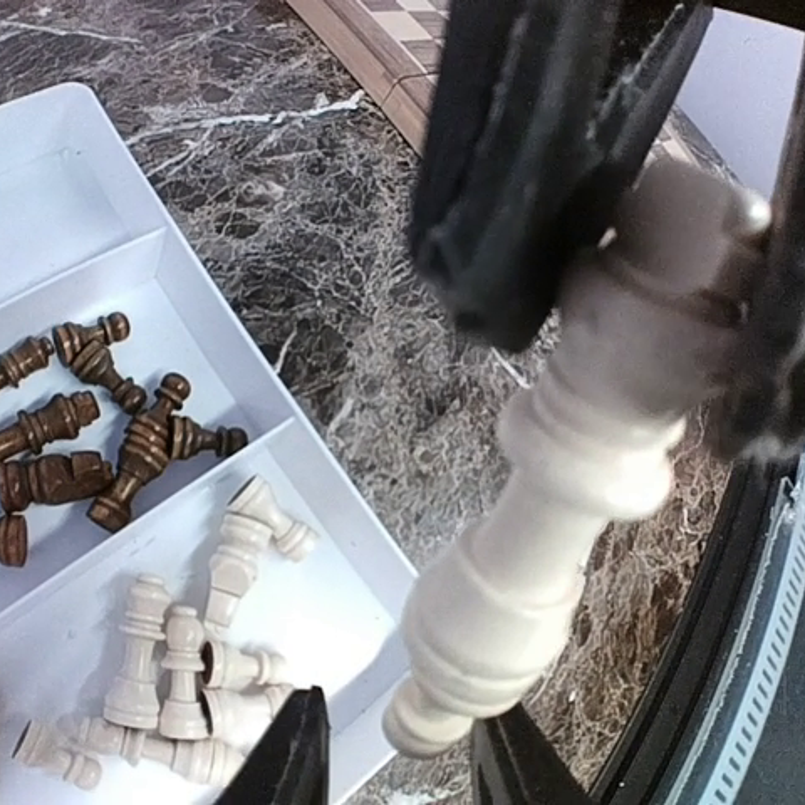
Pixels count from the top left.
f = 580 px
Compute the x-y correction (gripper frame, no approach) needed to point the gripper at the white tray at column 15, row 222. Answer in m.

0.15 m left and 0.08 m up

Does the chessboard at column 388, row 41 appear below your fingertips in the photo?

No

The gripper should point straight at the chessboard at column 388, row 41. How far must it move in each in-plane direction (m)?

0.00 m left and 0.16 m up

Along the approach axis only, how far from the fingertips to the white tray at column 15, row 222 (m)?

0.14 m

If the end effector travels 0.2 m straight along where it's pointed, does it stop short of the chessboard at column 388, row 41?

Yes

